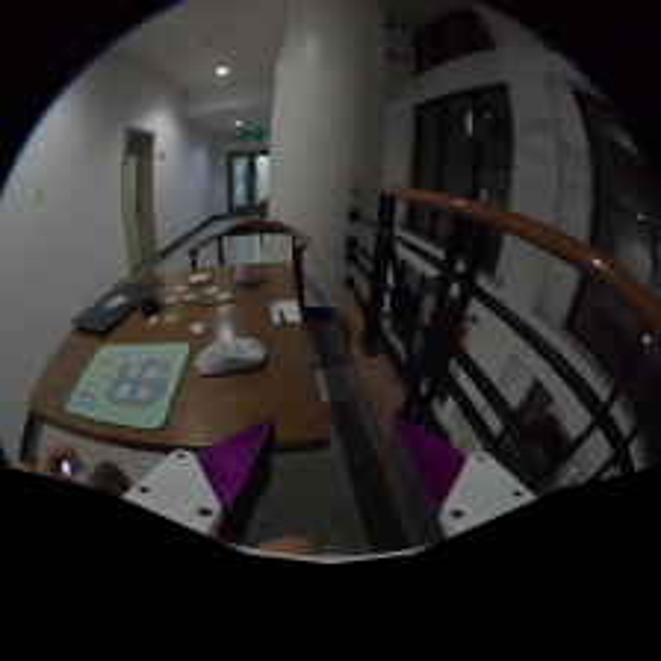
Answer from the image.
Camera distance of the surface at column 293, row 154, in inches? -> approx. 42.9 inches
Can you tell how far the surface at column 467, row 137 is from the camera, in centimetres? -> approx. 253.8 centimetres
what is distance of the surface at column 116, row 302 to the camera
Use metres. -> approx. 0.461 metres
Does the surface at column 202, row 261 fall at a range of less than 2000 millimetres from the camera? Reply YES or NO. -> NO
